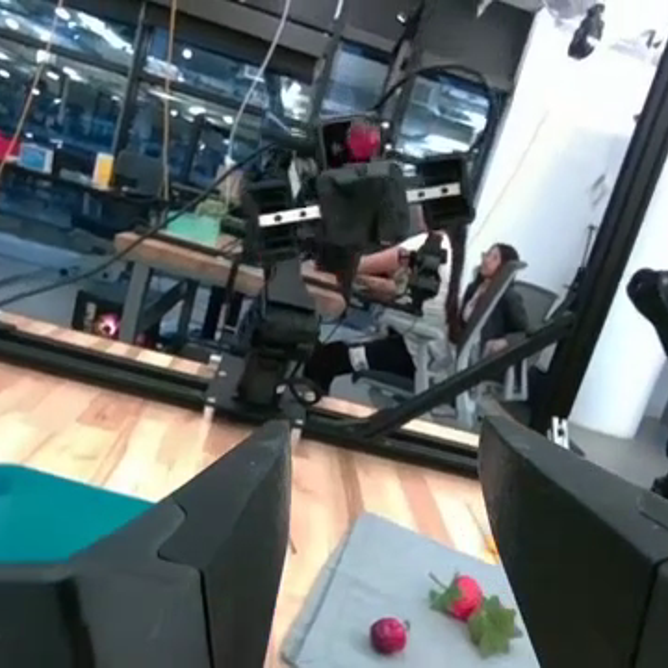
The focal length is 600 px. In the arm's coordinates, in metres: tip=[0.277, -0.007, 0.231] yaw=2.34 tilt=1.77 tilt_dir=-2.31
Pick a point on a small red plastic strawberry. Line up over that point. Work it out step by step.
Small red plastic strawberry: pixel (455, 600)
Where the gripper would land: below the image
Gap right in the image: about 0.150 m
Gap up in the image: about 0.331 m
Image right, in the arm's axes = (cos(yaw), sin(yaw)) = (cos(2.34), sin(2.34)) = (-0.696, 0.718)
Image up, in the arm's axes = (-sin(yaw), cos(yaw)) = (-0.718, -0.696)
Move = gap right * image right + gap up * image up = 0.150 * (-0.696, 0.718) + 0.331 * (-0.718, -0.696) = (-0.342, -0.123) m
New position = tip + move = (0.277, -0.007) + (-0.342, -0.123) = (-0.065, -0.130) m
Distance to move = sqrt((-0.342)^2 + (-0.123)^2) = 0.363 m
Already lined up (within 0.02 m)? 0.363 >= 0.02, so no
